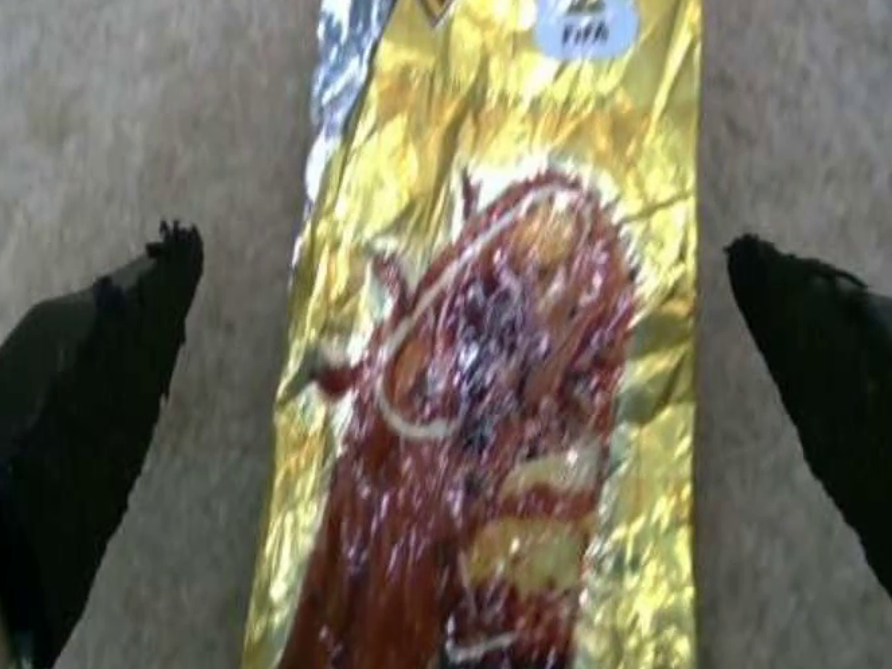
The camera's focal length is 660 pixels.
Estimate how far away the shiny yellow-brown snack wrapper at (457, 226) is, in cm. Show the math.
True size ≈ 7.1 cm
Edge pixels: (306, 223), (696, 231)
Size in the image = sqrt((696 - 306)^2 + (231 - 223)^2) = 390 px
Depth = focal length * true size / size in the image = 660 * 7.1 / 390 = 12.0 cm
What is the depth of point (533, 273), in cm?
11.8
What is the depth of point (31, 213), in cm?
13.0
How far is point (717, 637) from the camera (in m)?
0.12
